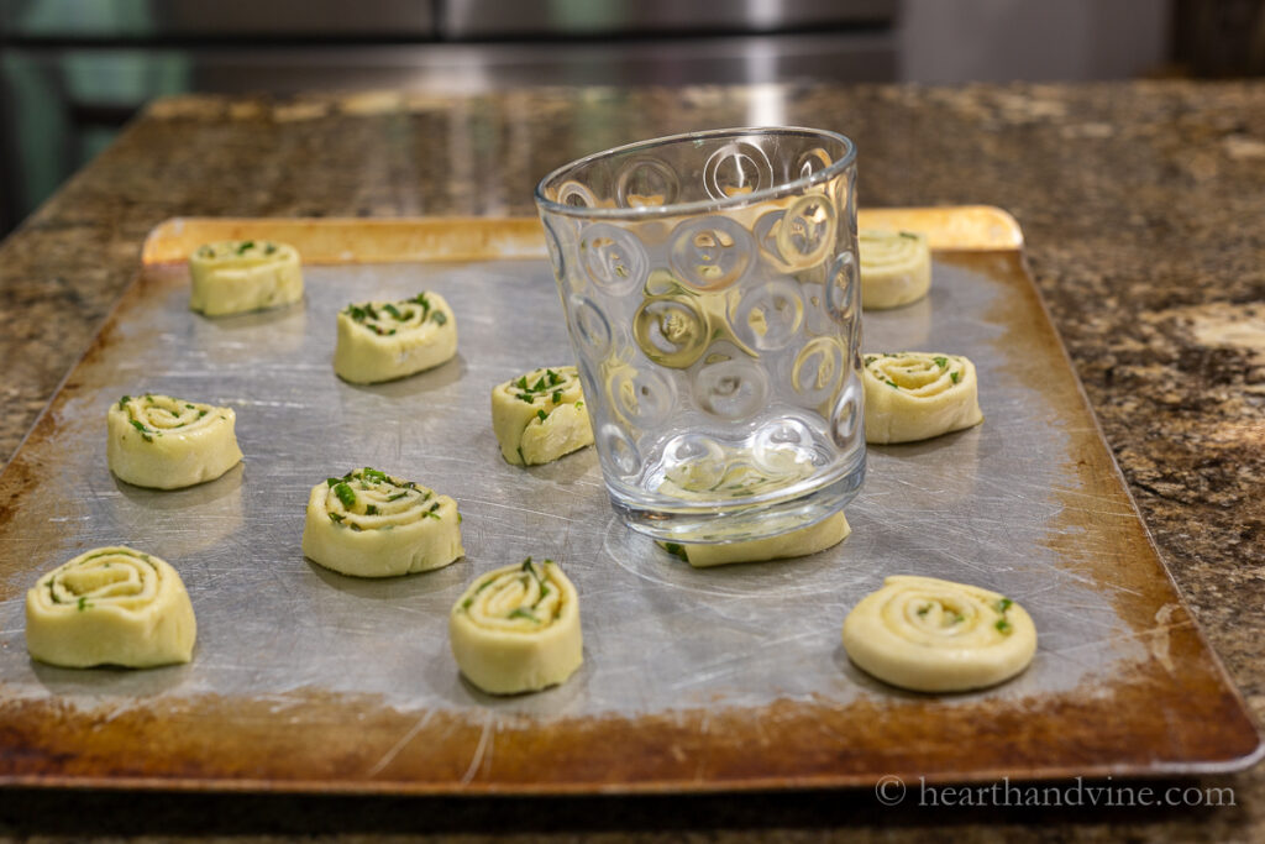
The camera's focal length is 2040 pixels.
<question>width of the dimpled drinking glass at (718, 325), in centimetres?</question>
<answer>about 7.9 cm</answer>
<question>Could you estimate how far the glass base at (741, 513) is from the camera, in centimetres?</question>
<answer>about 56.8 cm</answer>
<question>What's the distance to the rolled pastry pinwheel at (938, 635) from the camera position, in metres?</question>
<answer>about 0.527 m</answer>
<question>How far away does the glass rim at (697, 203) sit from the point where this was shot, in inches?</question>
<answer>about 21.3 in</answer>
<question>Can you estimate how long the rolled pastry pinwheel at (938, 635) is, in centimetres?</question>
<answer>about 4.9 cm</answer>
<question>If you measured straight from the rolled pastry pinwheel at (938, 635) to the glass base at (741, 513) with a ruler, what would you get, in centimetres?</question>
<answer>about 7.0 cm</answer>
